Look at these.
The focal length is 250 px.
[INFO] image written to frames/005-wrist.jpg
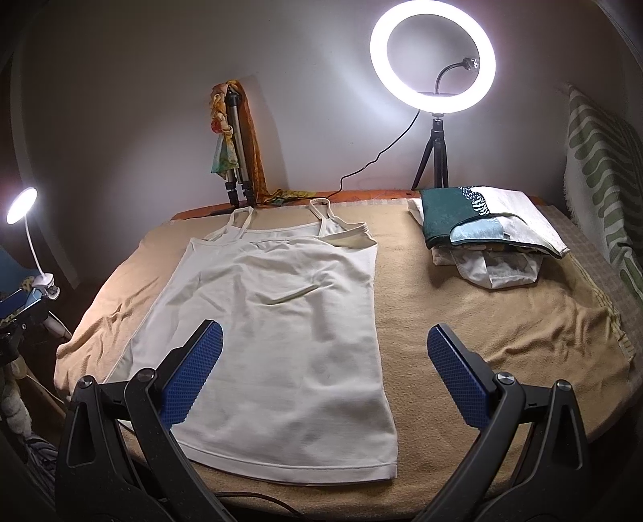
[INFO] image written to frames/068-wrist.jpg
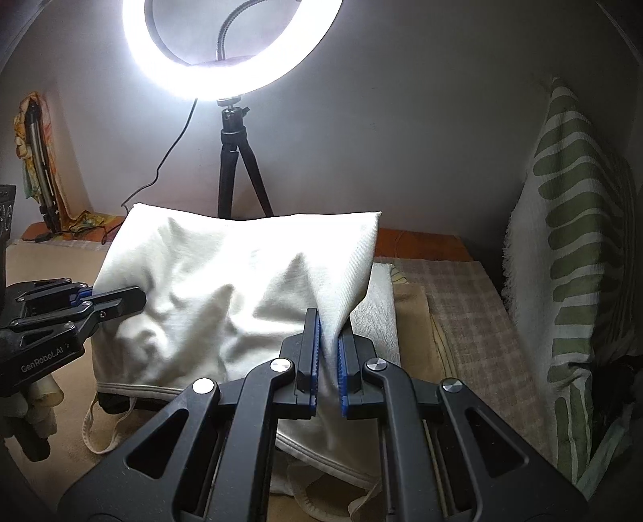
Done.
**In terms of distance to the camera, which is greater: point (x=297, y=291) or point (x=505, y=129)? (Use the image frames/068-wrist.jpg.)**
Point (x=505, y=129)

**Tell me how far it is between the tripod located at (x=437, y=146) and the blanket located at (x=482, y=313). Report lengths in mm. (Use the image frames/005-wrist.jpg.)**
396 millimeters

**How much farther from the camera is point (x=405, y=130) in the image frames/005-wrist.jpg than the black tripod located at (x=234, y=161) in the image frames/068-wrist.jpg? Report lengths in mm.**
255 millimeters

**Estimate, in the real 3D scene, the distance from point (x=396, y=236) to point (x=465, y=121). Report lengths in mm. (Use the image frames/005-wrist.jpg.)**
398 millimeters

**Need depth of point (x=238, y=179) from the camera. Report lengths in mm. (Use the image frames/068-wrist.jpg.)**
348 millimeters

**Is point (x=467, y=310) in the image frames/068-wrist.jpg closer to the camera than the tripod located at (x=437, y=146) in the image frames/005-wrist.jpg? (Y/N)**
Y

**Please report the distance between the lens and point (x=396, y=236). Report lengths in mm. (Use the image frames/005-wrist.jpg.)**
437 millimeters

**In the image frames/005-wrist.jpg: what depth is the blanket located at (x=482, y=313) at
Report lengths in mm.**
273 millimeters

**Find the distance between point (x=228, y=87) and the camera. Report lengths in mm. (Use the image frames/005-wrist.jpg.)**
444 millimeters

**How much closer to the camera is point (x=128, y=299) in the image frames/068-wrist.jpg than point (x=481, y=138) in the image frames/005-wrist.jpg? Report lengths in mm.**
386 millimeters

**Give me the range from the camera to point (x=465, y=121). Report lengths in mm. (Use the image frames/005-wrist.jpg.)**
494 millimeters

